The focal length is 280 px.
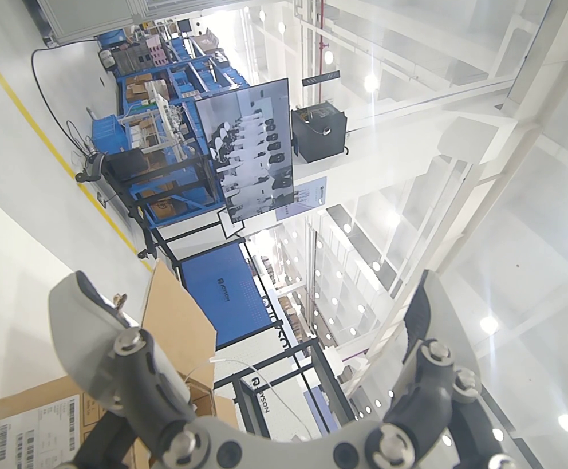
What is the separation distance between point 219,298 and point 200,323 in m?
3.199

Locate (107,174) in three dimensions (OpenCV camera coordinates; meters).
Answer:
(-1.451, -0.494, 2.290)

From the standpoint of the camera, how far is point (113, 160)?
7.733 feet

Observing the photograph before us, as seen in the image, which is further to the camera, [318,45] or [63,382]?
[318,45]

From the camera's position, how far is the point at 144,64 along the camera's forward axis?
15.787ft

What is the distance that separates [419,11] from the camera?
11.509 feet

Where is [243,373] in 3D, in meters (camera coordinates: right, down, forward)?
(-0.156, 0.534, 1.006)

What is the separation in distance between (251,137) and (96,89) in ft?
7.487

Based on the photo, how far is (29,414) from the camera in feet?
0.810

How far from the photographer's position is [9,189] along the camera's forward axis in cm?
131.1

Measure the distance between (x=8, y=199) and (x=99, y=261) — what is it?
77.2 cm

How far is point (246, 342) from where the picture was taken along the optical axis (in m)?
3.189

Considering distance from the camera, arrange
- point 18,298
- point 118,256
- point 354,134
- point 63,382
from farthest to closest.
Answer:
1. point 354,134
2. point 118,256
3. point 18,298
4. point 63,382

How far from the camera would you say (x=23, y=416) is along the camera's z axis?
0.806 ft

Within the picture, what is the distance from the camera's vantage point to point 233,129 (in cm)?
256.5

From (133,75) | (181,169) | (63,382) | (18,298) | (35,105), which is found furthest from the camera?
(133,75)

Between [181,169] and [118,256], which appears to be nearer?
[118,256]

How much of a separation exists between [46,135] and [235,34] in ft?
16.441

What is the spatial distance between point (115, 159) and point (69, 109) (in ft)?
1.961

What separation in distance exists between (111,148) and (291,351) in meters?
2.760

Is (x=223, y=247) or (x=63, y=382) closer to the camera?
(x=63, y=382)

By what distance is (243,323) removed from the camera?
3324 millimetres

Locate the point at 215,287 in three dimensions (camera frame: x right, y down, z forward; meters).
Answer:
(-0.920, 0.715, 3.652)
